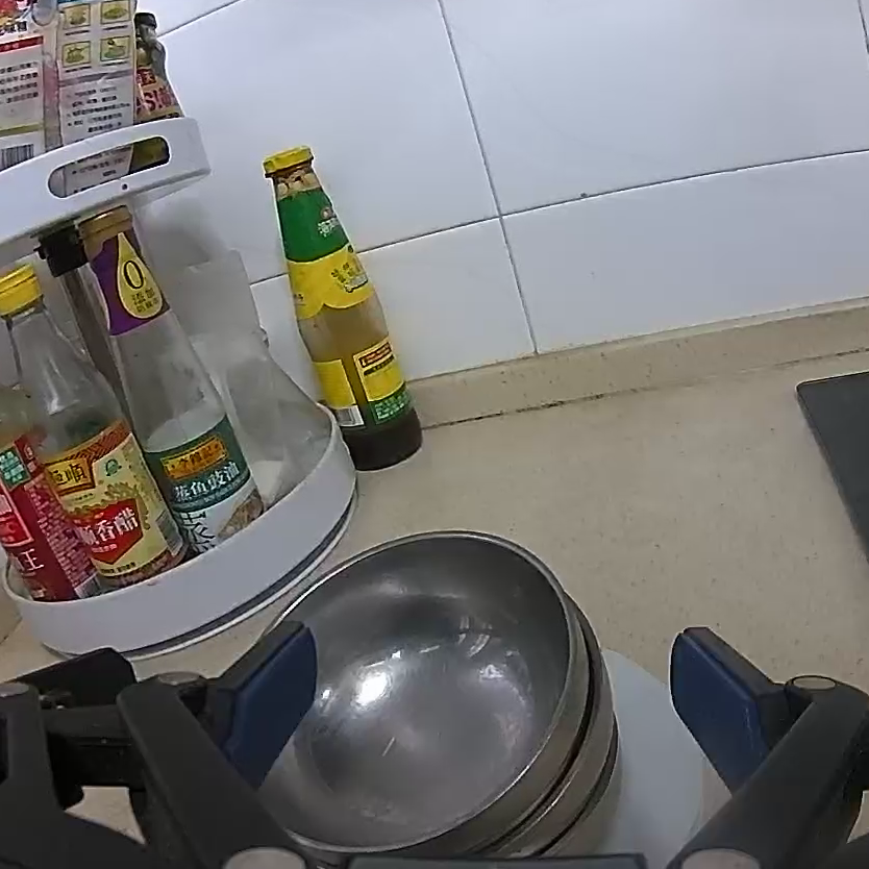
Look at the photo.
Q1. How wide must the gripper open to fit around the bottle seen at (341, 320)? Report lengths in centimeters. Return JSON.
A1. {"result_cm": 6.3}

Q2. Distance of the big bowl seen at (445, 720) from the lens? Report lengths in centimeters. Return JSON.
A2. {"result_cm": 22.4}

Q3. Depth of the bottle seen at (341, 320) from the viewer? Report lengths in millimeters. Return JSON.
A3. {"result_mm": 577}

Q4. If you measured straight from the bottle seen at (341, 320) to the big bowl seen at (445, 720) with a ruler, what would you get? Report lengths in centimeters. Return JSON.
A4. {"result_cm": 41.1}

